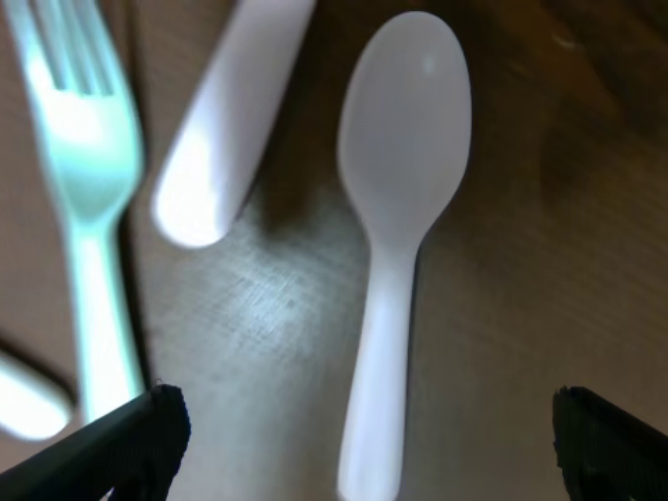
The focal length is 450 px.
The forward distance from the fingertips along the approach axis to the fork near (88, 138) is 4.9 centimeters.
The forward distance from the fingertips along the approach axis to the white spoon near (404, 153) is 4.6 centimeters.
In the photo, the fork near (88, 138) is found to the left of the gripper.
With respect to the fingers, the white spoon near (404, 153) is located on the right.
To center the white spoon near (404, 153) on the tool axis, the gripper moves 1.1 centimeters right and 4.3 centimeters up.
